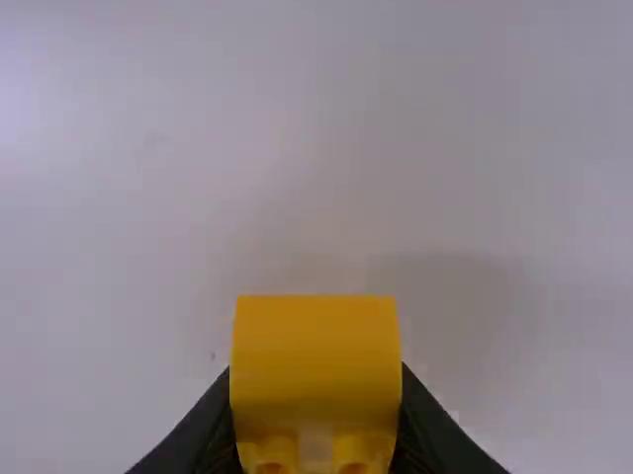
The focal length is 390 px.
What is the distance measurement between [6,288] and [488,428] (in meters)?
0.16

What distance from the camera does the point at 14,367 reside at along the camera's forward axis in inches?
5.17

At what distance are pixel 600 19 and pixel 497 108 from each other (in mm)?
27

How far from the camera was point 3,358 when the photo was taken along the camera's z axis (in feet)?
0.43

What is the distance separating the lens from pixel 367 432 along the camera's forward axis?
76mm

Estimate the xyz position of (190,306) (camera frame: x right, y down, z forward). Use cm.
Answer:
(-3.9, 2.0, 11.7)

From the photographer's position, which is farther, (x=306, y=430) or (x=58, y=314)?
(x=58, y=314)

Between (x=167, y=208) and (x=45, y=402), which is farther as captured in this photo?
(x=45, y=402)

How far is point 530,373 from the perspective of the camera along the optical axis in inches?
4.51

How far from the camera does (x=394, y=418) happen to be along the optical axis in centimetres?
7.7

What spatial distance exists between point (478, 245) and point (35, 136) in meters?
0.12

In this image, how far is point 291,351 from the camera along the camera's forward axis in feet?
0.25

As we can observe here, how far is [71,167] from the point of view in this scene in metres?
0.11

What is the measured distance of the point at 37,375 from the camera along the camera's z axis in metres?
0.13

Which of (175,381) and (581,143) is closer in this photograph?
(581,143)

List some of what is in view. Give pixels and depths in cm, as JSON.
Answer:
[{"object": "yellow block", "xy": [316, 356], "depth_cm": 7.5}]

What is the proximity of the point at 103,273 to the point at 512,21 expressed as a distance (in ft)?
0.42

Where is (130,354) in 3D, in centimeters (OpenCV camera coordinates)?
(-6.1, 3.7, 12.5)
